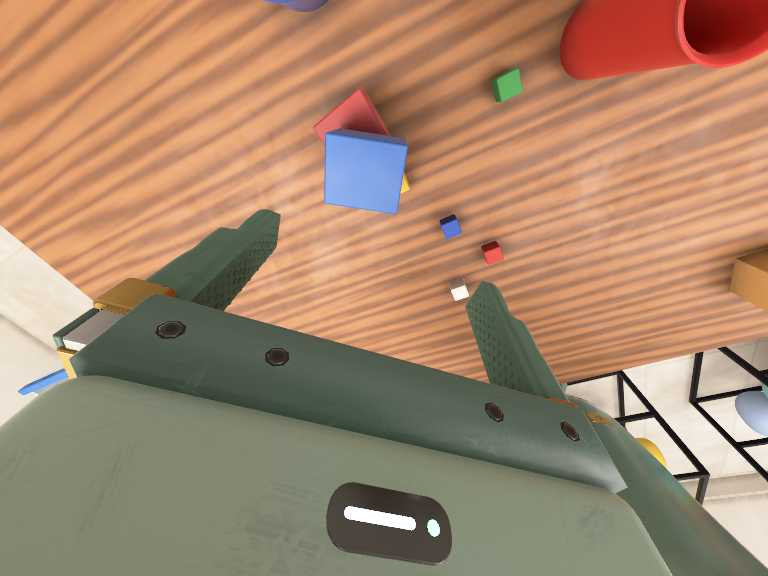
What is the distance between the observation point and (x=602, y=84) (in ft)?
0.956

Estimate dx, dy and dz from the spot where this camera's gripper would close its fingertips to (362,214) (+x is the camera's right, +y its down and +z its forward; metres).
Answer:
(-0.028, -0.087, 0.227)

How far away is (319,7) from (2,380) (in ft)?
8.182

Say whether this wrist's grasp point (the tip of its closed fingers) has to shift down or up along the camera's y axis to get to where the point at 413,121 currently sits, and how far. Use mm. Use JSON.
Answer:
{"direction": "up", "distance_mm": 176}

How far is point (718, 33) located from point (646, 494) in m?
0.638

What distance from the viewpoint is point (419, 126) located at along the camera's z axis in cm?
32.0

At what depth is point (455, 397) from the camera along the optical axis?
0.065 m

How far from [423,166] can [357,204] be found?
0.130m

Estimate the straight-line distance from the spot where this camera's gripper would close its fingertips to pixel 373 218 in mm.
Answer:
244

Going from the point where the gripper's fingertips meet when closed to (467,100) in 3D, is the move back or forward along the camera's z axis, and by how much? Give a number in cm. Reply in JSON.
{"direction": "forward", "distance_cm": 15.2}

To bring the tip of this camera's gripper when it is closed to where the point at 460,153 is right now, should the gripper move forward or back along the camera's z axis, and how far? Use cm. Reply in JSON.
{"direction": "forward", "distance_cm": 18.1}

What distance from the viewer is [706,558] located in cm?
40.4

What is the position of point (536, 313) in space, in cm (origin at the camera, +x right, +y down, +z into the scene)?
(24.8, 4.1, 45.3)

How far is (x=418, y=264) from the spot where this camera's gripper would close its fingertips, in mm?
270

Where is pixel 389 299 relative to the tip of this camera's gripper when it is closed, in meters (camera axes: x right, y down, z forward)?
(0.010, 0.032, 0.301)

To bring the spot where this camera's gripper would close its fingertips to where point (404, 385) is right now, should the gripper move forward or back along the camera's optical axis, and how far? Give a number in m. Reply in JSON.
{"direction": "back", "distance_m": 0.090}

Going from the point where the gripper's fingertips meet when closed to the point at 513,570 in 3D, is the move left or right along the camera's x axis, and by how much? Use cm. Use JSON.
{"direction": "right", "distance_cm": 2.1}

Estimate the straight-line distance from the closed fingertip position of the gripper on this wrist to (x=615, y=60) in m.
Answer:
0.258

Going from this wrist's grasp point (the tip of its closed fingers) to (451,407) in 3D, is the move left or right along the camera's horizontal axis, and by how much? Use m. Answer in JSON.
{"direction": "right", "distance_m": 0.017}

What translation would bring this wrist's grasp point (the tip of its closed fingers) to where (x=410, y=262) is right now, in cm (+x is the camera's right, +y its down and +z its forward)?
(4.1, -2.5, 26.3)
